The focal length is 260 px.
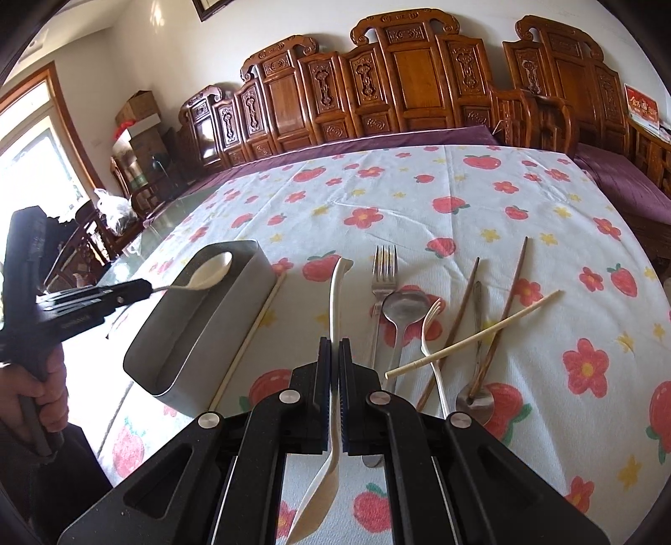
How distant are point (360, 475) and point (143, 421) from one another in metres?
0.254

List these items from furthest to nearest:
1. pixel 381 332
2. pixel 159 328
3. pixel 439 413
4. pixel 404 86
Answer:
pixel 404 86, pixel 159 328, pixel 381 332, pixel 439 413

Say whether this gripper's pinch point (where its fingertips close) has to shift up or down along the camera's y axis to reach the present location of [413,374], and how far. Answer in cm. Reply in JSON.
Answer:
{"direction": "down", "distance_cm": 3.5}

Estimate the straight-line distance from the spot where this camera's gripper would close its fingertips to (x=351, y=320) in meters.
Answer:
0.113

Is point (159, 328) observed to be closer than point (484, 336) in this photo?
No

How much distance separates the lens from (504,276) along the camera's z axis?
220 mm

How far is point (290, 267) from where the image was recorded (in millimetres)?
328

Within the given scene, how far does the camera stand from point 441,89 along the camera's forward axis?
832mm

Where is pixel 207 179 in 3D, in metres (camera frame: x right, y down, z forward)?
(-0.859, -0.704, 1.511)

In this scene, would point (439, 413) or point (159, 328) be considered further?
point (159, 328)

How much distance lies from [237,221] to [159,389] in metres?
0.356

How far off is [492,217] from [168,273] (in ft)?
1.848

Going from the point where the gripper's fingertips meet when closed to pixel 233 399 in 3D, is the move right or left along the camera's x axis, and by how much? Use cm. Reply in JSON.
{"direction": "left", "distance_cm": 9.5}

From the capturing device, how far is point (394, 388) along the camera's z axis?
7.19 inches

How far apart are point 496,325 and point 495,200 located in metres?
0.222

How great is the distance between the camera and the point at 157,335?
26.8cm

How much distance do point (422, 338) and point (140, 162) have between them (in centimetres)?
215.4

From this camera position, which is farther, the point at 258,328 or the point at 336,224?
the point at 336,224

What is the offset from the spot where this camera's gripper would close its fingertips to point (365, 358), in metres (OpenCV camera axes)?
(0.025, 0.027, 0.080)

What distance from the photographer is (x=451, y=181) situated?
0.372 m

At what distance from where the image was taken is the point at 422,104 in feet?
2.994

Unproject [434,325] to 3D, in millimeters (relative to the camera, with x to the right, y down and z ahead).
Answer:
(87, 37, 210)

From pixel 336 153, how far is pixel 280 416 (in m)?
1.095

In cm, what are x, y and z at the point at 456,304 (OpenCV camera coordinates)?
(11.2, 2.0, 21.7)

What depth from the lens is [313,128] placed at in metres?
1.183

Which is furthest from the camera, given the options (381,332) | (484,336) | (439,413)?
(381,332)

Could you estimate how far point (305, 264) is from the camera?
12.72 inches
